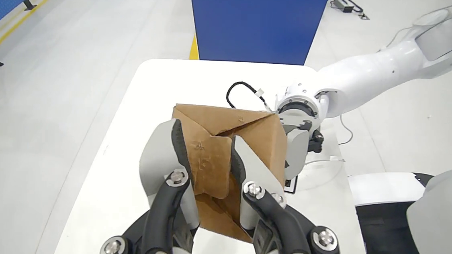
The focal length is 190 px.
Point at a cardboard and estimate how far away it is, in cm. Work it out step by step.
Pixel: (208, 127)
Opposite edges: (221, 234), (231, 108)
Size in pixels = sqrt((231 - 221)**2 + (234 - 108)**2) = 126 px
Actual size ~ 9.2 cm
Depth = focal length * actual size / size in pixels = 190 * 9.2 / 126 = 13.9 cm
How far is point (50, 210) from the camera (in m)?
1.032
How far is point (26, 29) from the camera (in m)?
2.099
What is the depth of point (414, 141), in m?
1.295
